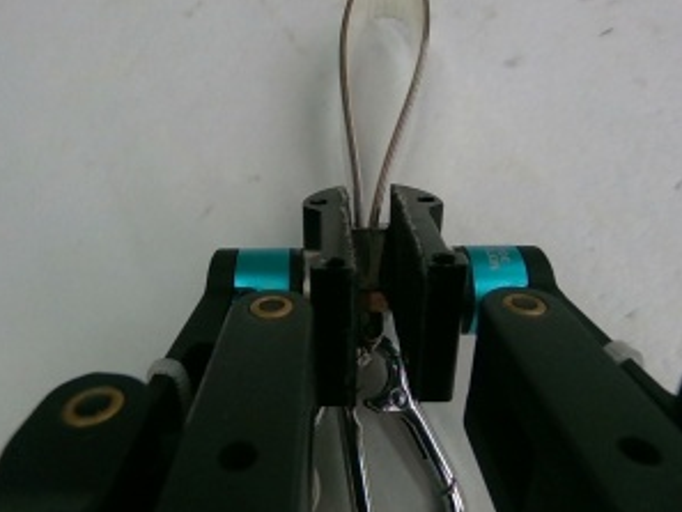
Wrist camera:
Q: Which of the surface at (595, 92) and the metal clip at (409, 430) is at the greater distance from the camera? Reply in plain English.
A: Of the surface at (595, 92) and the metal clip at (409, 430), the one sitting further away is the surface at (595, 92).
